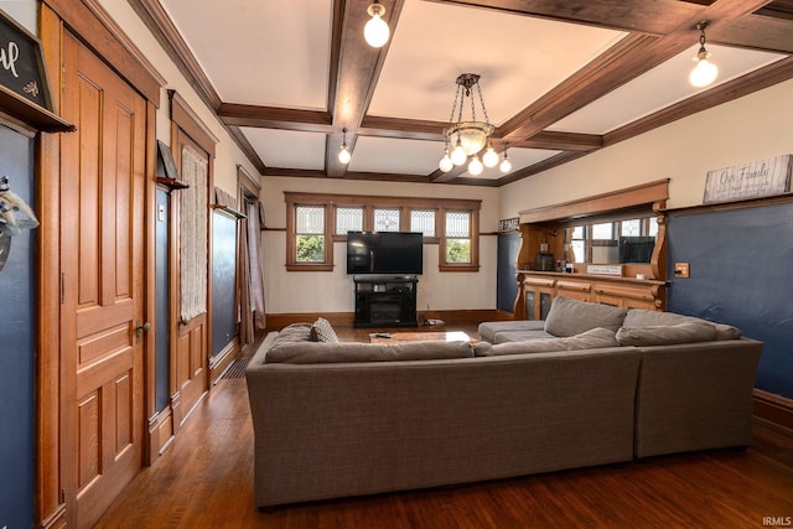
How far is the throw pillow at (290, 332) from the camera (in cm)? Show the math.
Edge pixels: (274, 337), (310, 334)
Actual size ≈ 22.3 cm
Size in the image = √((310 − 274)² + (337 − 334)²) = 36 px
Focal length ≈ 370 px
Distance from the camera = focal length × actual size / size in the image = 370 × 22.3 / 36 = 229.2 cm
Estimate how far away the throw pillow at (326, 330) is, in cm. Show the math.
Edge pixels: (310, 334), (336, 334)
Actual size ≈ 16.5 cm
Size in the image = 336 − 310 = 26 px
Distance from the camera = focal length × actual size / size in the image = 370 × 16.5 / 26 = 234.8 cm
